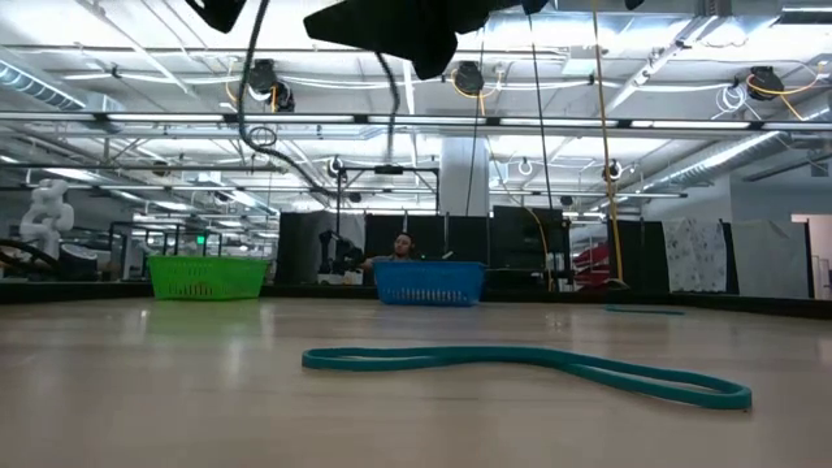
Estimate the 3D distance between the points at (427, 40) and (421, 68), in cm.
3.0
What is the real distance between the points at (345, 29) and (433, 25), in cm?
7.4
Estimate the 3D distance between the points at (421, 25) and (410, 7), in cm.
1.3
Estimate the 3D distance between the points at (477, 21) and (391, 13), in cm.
5.4
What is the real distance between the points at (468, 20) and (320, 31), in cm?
9.0
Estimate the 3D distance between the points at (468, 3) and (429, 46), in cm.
7.3
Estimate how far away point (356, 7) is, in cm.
25.9
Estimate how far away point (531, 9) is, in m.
0.269
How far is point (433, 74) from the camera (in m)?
0.323
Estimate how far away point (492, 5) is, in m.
0.243
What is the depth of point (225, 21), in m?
0.299
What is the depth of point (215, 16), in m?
0.288
